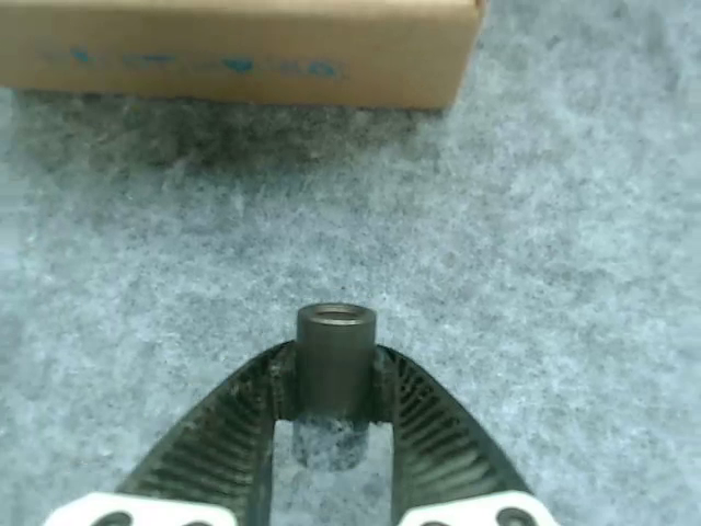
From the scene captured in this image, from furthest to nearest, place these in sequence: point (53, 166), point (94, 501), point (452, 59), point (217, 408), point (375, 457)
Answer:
1. point (53, 166)
2. point (375, 457)
3. point (452, 59)
4. point (217, 408)
5. point (94, 501)

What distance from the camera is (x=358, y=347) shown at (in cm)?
11.0

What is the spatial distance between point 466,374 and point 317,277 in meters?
0.053

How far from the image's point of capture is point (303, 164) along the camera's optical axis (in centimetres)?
15.7

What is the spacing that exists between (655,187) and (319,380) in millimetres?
113

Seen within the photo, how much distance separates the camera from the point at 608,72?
0.493 ft

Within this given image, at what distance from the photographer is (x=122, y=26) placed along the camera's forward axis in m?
0.119

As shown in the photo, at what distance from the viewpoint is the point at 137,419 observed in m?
0.153

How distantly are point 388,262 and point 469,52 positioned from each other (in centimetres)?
6.2

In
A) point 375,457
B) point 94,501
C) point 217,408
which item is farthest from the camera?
point 375,457

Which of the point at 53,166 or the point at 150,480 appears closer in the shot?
the point at 150,480

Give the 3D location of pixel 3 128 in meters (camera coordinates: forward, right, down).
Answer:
(0.169, -0.124, -0.046)

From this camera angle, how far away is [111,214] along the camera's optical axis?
162 millimetres

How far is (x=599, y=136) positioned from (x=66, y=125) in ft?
0.564

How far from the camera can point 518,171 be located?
5.92 inches

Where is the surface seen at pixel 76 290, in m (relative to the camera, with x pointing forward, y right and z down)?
(0.160, -0.093, 0.009)

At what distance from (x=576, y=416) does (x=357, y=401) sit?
2.73 inches

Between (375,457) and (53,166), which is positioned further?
(53,166)

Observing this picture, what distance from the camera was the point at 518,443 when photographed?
0.466 ft

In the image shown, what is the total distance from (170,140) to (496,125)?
0.105 meters

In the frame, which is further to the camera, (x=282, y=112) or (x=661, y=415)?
(x=282, y=112)

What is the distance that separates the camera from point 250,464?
0.284ft

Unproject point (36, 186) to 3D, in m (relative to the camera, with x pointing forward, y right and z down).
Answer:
(0.165, -0.109, -0.026)
